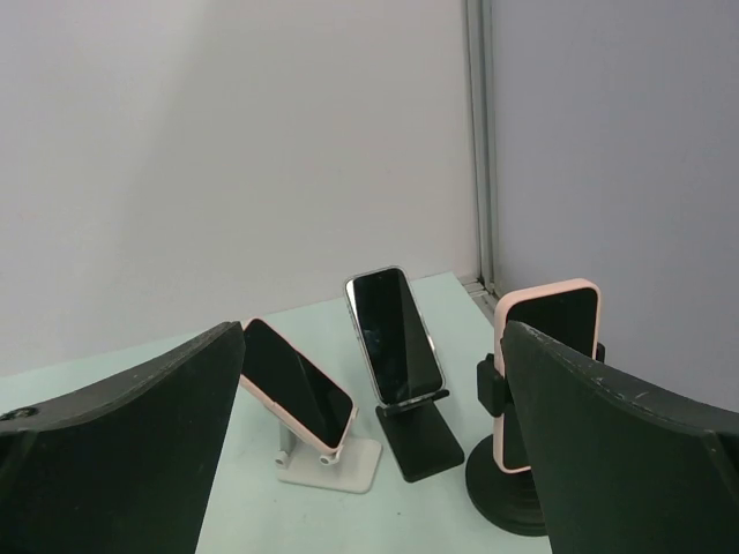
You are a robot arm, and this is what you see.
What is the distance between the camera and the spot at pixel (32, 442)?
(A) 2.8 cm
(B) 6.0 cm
(B)
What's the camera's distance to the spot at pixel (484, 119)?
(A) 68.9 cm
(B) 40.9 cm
(A)
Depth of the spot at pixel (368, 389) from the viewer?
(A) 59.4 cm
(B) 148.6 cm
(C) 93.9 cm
(A)
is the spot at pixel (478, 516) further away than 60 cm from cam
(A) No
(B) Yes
(A)
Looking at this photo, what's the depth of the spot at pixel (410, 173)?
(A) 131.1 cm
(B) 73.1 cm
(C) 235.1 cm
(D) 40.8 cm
(B)
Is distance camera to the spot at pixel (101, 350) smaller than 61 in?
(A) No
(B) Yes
(B)
